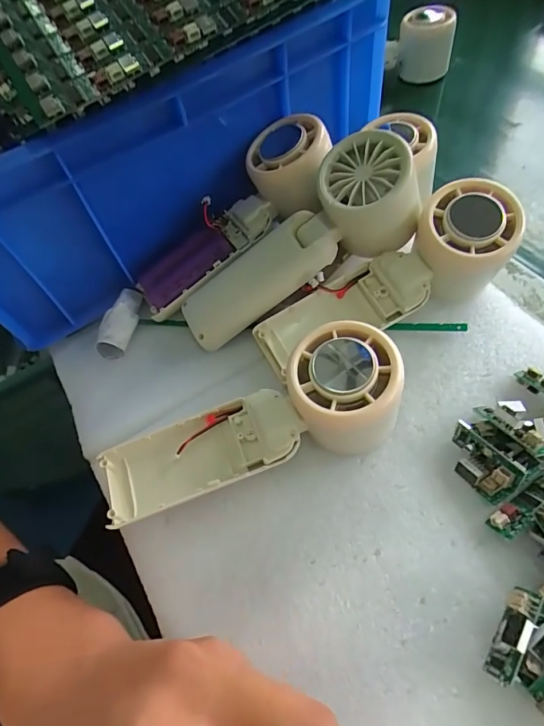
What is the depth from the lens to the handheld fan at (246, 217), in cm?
29.4
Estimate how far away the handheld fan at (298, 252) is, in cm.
27.5
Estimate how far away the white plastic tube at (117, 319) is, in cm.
30.2
